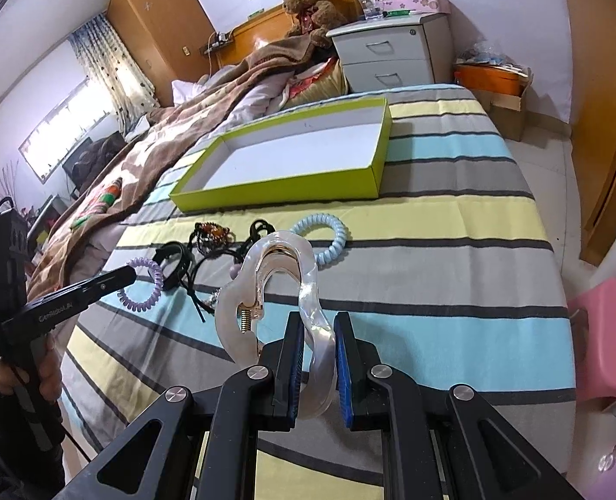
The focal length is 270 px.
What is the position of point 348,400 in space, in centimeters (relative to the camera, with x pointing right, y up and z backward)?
(1.1, -4.3, -6.7)

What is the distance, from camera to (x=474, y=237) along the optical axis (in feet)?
0.532

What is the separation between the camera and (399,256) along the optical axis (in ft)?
0.586

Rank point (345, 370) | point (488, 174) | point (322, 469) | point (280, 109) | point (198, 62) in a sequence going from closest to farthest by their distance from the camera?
point (345, 370)
point (322, 469)
point (488, 174)
point (280, 109)
point (198, 62)

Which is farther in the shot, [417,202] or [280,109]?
[280,109]

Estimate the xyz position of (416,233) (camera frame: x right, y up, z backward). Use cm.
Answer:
(7.9, 1.2, -18.4)

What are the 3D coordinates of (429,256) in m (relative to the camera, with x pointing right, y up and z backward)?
(0.083, -0.004, -0.169)

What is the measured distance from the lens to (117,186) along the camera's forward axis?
2.749ft

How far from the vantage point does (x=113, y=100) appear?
1828 millimetres

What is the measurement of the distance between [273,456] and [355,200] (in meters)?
0.209

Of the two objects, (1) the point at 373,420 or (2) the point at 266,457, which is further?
(2) the point at 266,457

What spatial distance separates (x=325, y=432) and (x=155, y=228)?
0.364 meters

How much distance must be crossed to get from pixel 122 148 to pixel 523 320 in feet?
9.387

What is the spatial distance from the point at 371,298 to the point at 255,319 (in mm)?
80

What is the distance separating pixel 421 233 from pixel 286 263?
4.15 inches

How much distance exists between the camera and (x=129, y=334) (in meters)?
0.236

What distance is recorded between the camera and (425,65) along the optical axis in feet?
2.359

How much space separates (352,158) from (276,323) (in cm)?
18.8

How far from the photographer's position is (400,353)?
0.139 metres

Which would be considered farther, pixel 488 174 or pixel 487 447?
pixel 488 174

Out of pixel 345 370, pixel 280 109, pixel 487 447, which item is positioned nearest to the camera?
pixel 487 447

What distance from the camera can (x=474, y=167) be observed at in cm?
20.2

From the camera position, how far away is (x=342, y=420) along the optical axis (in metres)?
0.126
